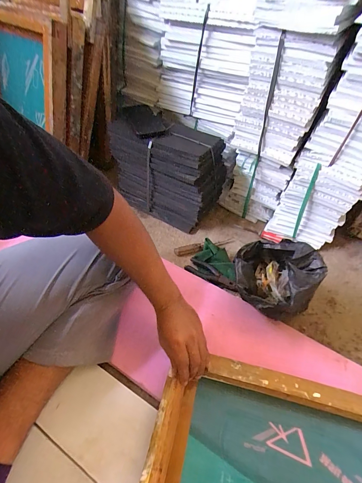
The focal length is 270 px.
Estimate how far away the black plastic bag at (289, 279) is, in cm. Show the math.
Edges: (235, 271), (327, 271)
Real size ≈ 20.8 cm
Size in the image = 327 - 235 = 92 px
Depth = focal length × real size / size in the image = 270 × 20.8 / 92 = 61.0 cm
